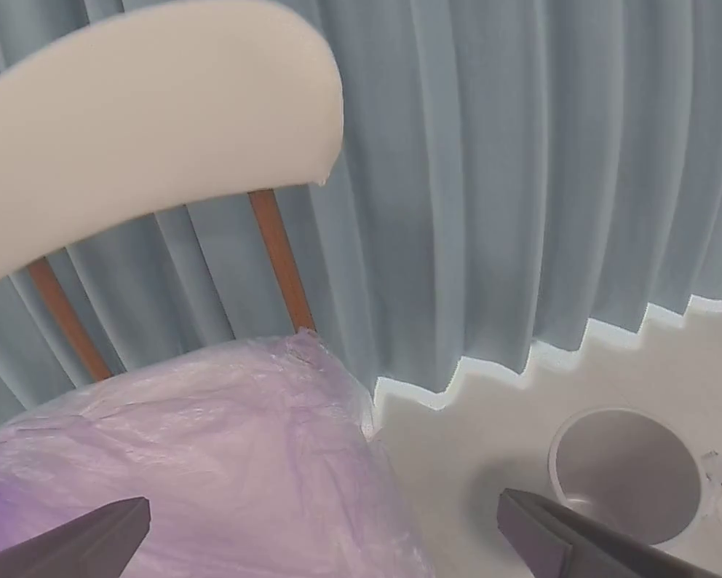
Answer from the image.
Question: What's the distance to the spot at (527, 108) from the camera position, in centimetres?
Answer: The camera is 57.3 centimetres from the spot at (527, 108).

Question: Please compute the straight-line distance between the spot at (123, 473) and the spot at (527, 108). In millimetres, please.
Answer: Around 721 millimetres, point to point.

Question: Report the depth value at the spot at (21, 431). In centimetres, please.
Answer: Its depth is about 23.3 centimetres.

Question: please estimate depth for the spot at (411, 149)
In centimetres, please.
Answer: 58.7 centimetres or so.

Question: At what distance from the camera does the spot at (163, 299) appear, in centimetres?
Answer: 64.0 centimetres or so.

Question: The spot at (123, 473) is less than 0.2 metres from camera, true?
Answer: No.

